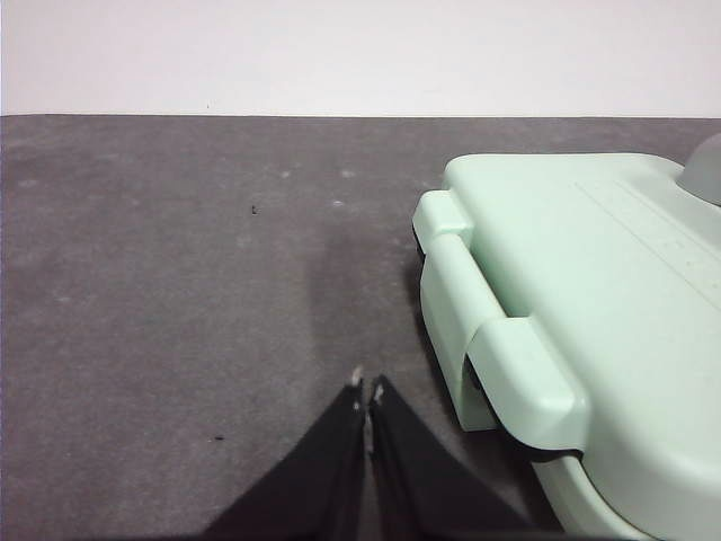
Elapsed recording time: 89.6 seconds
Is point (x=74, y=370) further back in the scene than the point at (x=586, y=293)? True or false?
True
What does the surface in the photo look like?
It is a dark, brownish-grey surface with a slightly mottled appearance.
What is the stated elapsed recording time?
The elapsed recording time is 89.6 seconds.
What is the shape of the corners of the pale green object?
Smooth and rounded.
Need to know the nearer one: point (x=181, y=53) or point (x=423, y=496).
point (x=423, y=496)
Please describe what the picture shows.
The picture shows a pale green, smooth plastic-looking object at the right on a dark surface, with the dark tips of a gripper at the bottom and a pale background at the top.
